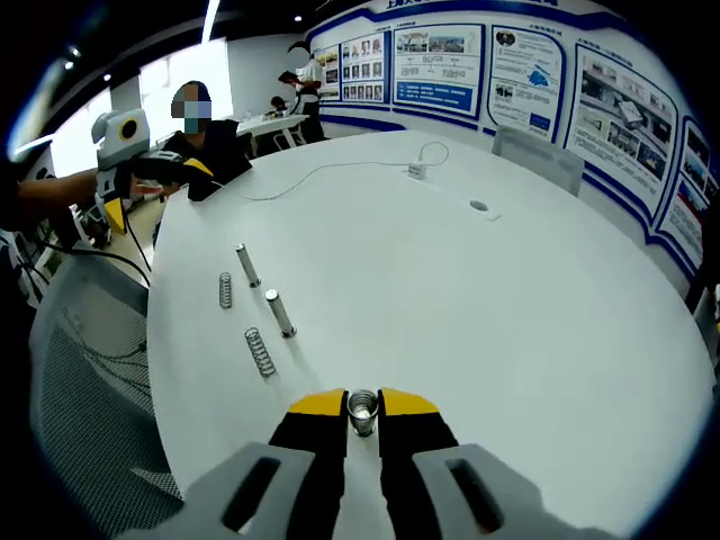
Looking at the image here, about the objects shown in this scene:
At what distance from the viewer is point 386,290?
0.873ft

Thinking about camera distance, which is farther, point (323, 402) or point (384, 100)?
point (384, 100)

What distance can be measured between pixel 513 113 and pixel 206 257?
2.29 meters

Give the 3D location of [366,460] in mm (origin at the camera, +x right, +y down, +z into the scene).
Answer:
(2, 138, 141)

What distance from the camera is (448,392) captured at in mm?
181

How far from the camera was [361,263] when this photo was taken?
29.9cm

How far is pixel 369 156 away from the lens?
63.8 centimetres

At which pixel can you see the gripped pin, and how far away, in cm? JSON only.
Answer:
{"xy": [362, 411], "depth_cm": 11.0}

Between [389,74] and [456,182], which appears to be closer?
[456,182]

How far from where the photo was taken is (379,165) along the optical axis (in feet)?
1.89

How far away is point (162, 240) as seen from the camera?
0.37 meters

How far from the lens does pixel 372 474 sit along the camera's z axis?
13.3 cm

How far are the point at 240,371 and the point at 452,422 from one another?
19.7 centimetres

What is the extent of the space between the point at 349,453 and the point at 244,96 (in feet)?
15.90

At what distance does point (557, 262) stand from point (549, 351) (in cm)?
19.7

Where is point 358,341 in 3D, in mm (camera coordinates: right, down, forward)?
(-6, 60, 221)

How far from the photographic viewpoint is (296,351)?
211mm

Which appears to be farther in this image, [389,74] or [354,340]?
[389,74]
